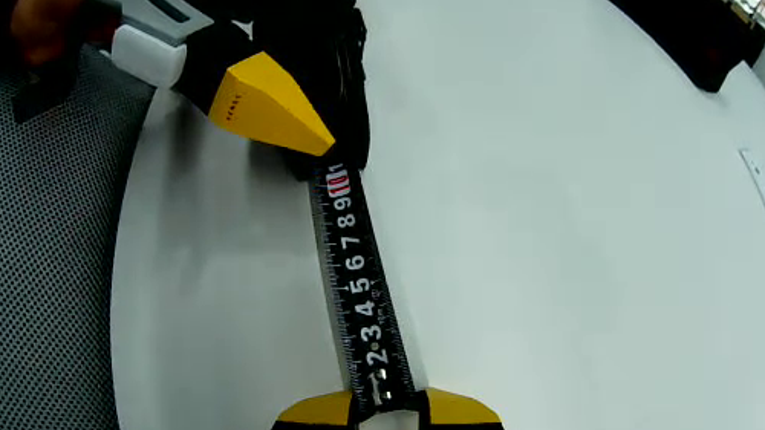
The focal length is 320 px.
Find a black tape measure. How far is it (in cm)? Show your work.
Position in the image: (360, 303)
Opposite edges: (328, 297), (386, 282)
Apparent size = √((386 - 328)² + (297 - 282)²) = 60 px
Real size ≈ 2.3 cm
Distance from the camera = focal length × real size / apparent size = 320 × 2.3 / 60 = 12.3 cm
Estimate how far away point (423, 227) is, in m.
0.15
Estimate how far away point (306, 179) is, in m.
0.16
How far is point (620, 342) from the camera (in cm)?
13.0
